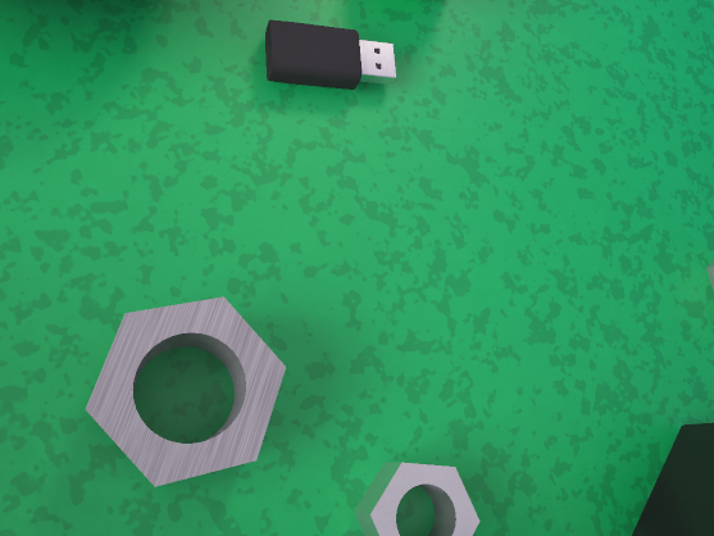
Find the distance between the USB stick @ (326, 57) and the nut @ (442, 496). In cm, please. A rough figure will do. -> Roughly 13 cm.
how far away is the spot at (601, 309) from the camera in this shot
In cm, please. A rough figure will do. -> Roughly 22 cm.
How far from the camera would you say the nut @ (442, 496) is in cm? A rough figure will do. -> Roughly 18 cm.
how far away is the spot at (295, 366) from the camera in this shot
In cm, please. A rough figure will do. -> Roughly 18 cm.
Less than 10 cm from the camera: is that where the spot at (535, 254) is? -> Nope.
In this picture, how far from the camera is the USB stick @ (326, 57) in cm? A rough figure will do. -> Roughly 20 cm.
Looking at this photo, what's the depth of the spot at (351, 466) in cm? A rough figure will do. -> Roughly 18 cm.
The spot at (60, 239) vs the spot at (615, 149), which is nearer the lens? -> The spot at (60, 239).
